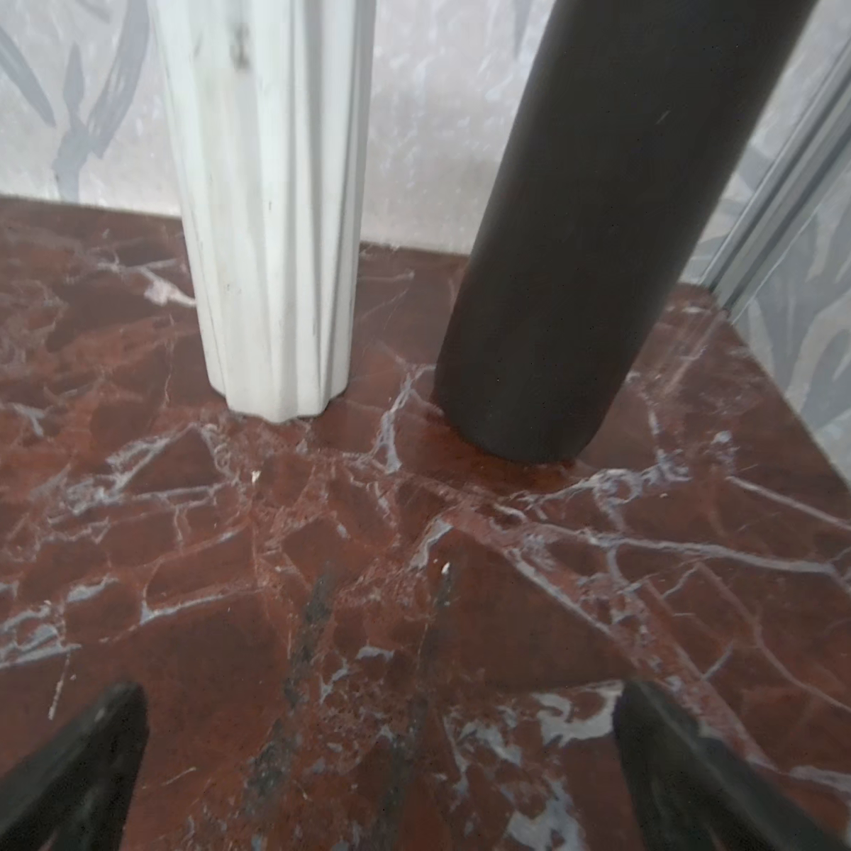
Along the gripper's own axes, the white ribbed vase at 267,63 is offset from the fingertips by 3.2 centimeters left, 11.6 centimeters up and 12.4 centimeters forward.
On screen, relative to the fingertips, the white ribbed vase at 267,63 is higher.
